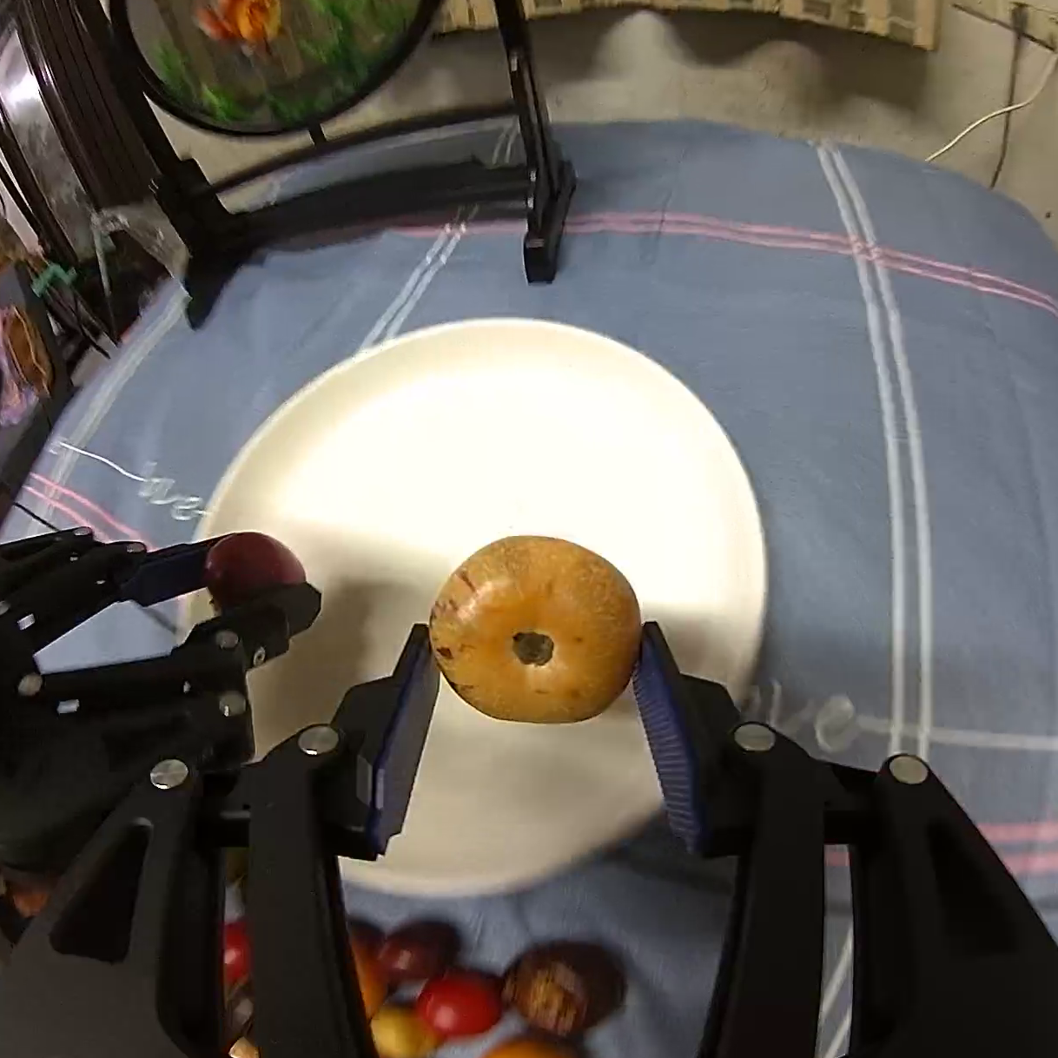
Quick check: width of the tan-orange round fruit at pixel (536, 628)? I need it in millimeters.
44 mm.
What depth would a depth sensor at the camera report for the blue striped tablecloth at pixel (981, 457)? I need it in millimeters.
194 mm.
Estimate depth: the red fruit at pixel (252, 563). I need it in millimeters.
161 mm.
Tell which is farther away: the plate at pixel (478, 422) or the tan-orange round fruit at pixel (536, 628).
The plate.
